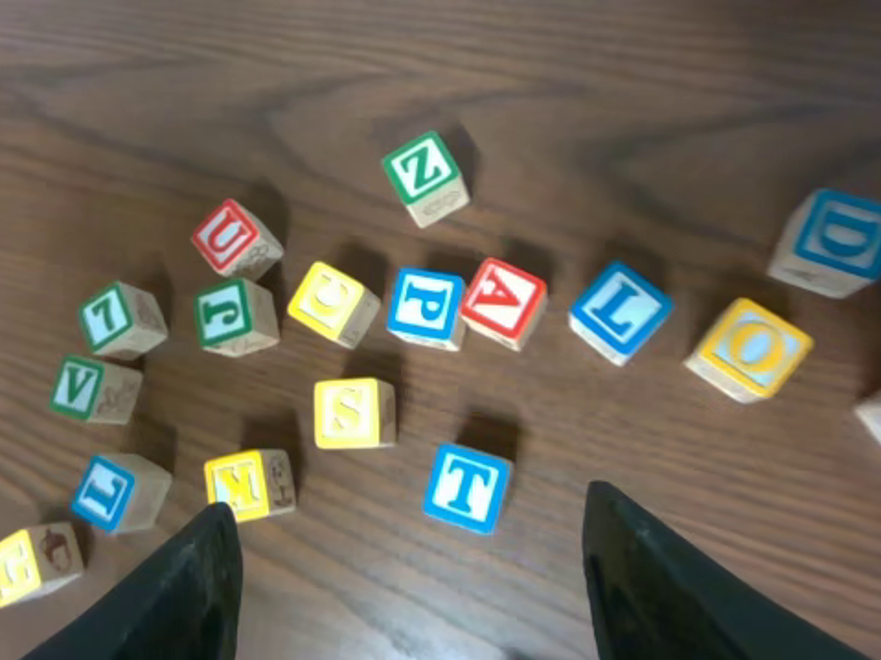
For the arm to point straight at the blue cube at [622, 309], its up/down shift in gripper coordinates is 24 mm down.
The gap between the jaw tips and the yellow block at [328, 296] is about 198 mm.
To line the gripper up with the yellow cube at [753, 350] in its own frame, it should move 138 mm to the right and 32 mm down.
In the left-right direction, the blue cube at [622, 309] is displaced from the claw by 94 mm to the right.
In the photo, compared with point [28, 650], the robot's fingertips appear higher.
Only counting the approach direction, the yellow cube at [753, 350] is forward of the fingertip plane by 135 mm.
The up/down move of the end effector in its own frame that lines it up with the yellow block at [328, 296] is 33 mm down.
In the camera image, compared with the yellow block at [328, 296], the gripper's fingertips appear lower.
